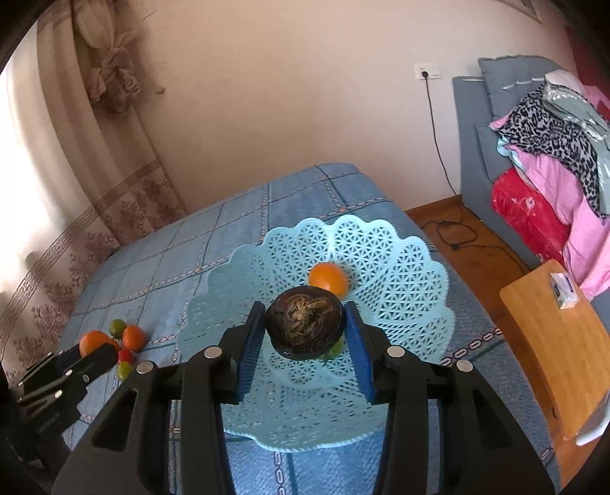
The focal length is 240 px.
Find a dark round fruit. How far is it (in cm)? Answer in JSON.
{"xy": [304, 322], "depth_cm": 10.4}
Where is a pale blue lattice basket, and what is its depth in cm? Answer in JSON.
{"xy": [297, 406], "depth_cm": 14.7}
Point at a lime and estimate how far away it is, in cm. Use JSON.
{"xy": [117, 325], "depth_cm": 27.8}
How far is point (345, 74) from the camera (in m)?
0.899
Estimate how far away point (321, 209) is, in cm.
36.6
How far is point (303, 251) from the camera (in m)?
0.255
